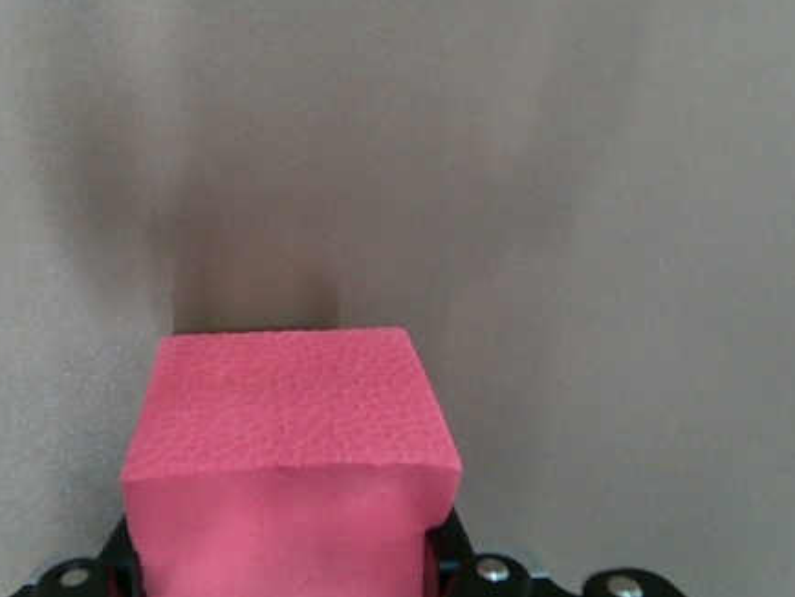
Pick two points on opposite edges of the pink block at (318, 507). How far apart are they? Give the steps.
Actual span ≈ 5.4 cm
Edge pixels: (126, 513), (450, 503)
Apparent span = √((450 − 126)² + (513 − 503)²) = 324 px
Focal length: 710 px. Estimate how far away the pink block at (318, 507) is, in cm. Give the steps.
Distance = focal length × actual span / apparent span = 710 × 5.4 / 324 = 11.8 cm
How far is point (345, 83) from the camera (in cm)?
16.9
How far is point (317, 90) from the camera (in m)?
0.17
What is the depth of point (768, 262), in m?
0.20
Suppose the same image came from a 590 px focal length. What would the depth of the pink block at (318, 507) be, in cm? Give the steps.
Distance = focal length × actual span / apparent span = 590 × 5.4 / 324 = 9.8 cm
